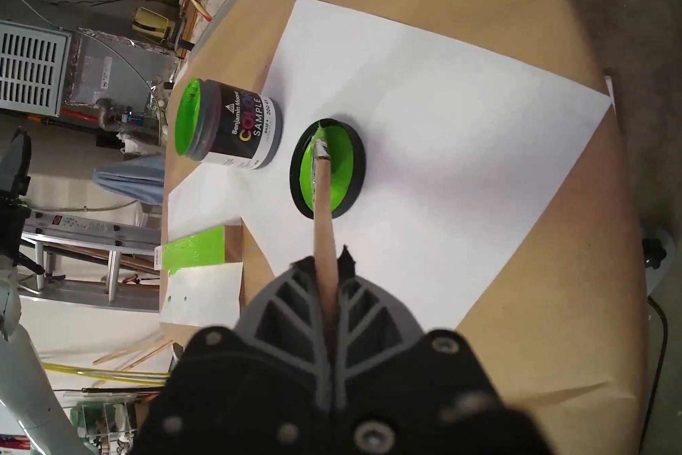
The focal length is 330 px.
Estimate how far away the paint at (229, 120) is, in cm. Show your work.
Actual size: about 6.7 cm
Edge pixels: (220, 164), (236, 88)
Apparent size = sqrt((236 - 220)^2 + (164 - 88)^2) = 78 px
Distance from the camera = focal length * actual size / apparent size = 330 * 6.7 / 78 = 28.3 cm
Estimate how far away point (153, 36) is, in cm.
150.0
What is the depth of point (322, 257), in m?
0.123
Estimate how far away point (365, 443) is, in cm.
4.9
